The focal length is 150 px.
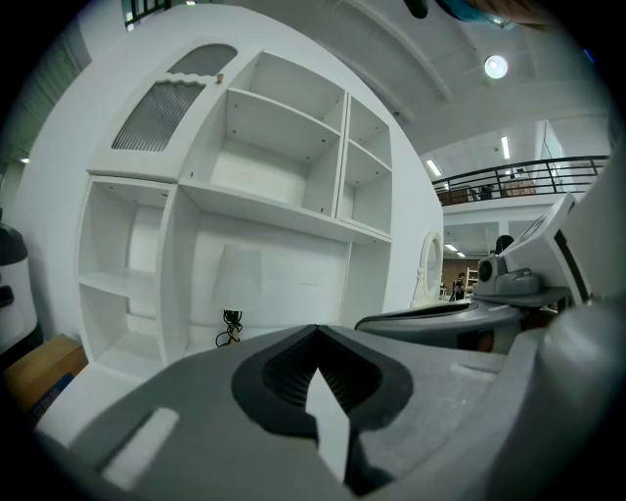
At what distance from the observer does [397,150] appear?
101.6cm

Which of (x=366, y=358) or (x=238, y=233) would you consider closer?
(x=366, y=358)

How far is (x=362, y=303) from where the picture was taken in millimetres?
623

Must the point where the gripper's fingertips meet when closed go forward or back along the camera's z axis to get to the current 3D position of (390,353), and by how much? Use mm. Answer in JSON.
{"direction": "back", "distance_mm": 54}

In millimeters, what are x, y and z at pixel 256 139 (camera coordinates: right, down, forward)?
(-223, -439, 468)

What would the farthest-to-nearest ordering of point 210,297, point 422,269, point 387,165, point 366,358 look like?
point 422,269 → point 387,165 → point 210,297 → point 366,358

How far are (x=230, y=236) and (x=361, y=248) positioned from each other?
56.0 cm

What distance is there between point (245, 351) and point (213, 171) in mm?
617

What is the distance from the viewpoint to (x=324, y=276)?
2.262 feet

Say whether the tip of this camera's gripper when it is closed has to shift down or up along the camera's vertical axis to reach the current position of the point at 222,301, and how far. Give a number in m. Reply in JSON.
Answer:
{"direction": "down", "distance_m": 0.075}

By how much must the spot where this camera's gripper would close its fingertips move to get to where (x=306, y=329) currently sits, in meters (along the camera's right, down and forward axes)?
(-0.014, 0.003, -0.008)

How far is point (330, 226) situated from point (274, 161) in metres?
0.38

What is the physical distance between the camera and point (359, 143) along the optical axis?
737 mm

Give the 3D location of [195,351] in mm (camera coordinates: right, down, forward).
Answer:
(-399, 332, 357)

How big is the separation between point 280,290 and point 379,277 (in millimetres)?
408

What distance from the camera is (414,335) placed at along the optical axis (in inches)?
2.65

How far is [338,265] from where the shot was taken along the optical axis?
731 millimetres

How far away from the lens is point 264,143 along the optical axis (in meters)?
0.49

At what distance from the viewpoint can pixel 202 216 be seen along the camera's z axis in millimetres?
443

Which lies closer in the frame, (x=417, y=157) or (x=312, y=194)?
(x=312, y=194)

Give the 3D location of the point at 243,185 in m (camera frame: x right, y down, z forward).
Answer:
(-0.271, -0.255, 0.500)

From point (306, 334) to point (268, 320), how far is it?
1.804 ft

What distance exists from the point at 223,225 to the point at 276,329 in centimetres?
46.6

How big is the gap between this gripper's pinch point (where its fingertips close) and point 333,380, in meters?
0.04

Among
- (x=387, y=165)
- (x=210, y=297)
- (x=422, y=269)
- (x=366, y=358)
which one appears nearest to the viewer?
(x=366, y=358)

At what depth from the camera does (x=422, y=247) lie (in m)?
1.20

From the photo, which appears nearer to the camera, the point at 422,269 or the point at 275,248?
the point at 275,248
